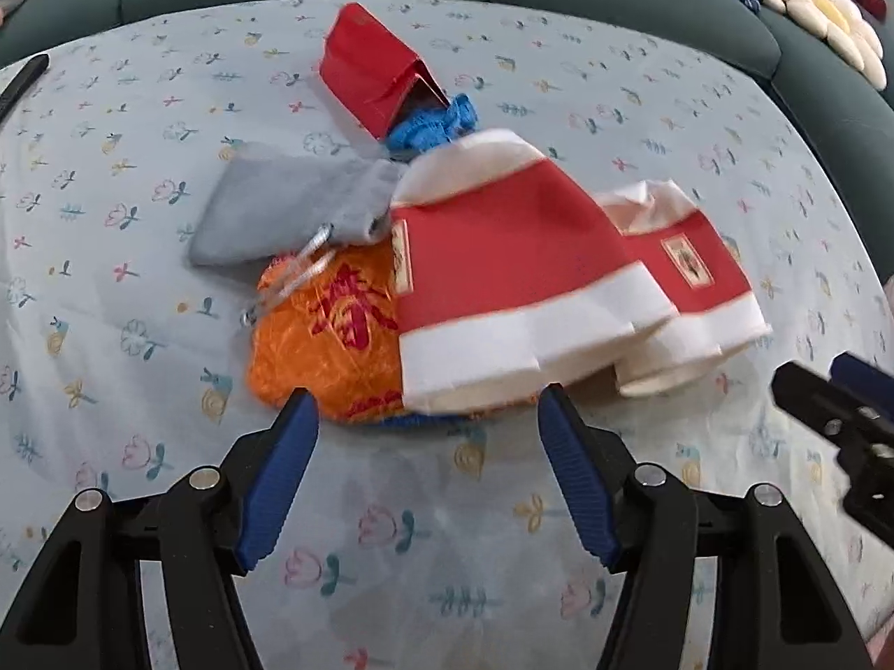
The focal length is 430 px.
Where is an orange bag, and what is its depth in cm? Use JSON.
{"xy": [332, 342], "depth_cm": 13.9}
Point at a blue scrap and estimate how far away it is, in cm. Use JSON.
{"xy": [431, 126], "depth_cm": 20.6}
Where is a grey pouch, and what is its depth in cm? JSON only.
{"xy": [292, 207], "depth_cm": 17.5}
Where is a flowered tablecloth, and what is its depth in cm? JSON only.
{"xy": [75, 357], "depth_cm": 14.5}
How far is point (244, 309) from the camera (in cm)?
16.6
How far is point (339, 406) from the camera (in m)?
0.136
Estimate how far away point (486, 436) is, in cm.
14.8
